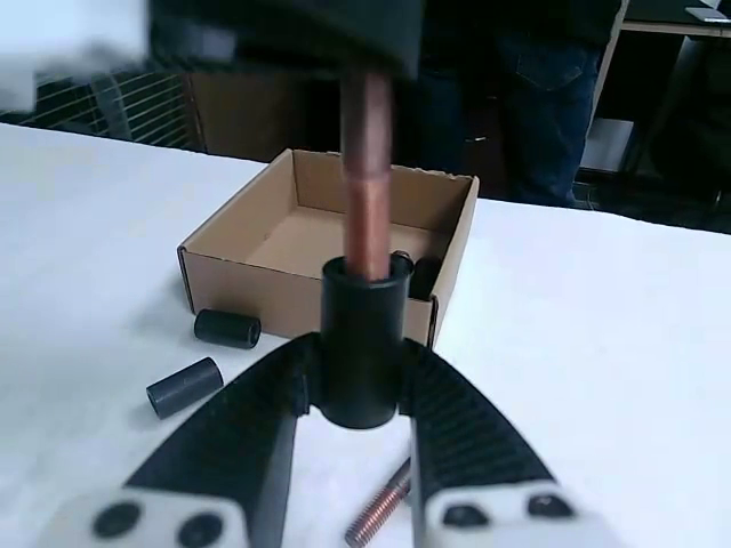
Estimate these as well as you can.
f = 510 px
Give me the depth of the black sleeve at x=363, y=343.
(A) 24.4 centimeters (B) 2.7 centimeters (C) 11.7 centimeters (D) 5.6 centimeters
C
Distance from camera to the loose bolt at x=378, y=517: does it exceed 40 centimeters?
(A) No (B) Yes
A
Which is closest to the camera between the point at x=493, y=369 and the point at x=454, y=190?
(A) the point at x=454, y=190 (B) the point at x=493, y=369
B
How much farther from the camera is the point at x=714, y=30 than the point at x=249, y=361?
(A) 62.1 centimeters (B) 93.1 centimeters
B
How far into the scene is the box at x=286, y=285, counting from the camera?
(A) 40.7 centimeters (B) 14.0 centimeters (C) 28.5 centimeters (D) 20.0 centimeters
C
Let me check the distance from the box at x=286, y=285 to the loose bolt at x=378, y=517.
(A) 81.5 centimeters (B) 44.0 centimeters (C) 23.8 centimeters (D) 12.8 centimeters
D
